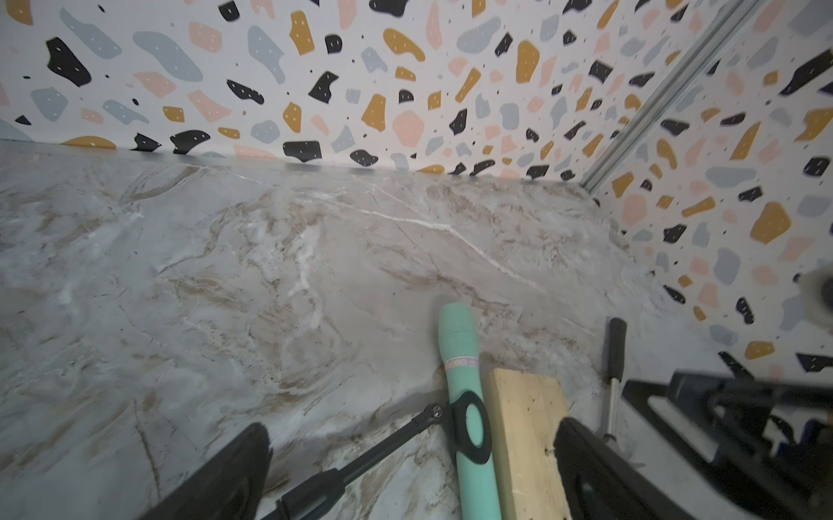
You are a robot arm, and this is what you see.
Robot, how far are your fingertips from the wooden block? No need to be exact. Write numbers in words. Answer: Twenty-four centimetres.
